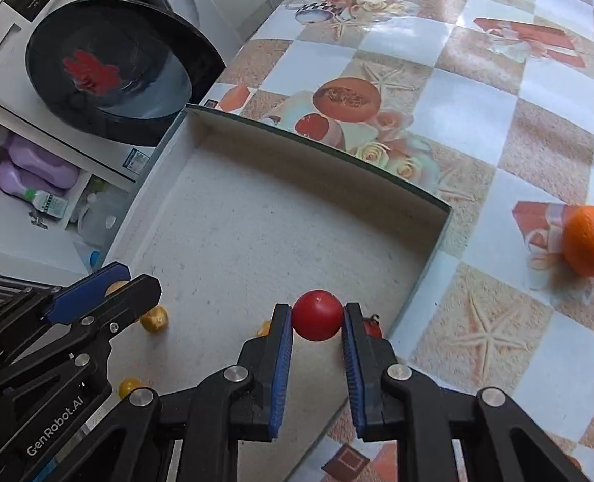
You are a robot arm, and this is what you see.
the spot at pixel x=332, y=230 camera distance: 19 cm
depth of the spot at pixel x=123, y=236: 23 cm
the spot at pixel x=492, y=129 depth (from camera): 17 cm
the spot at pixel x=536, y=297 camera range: 14 cm
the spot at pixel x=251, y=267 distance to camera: 20 cm
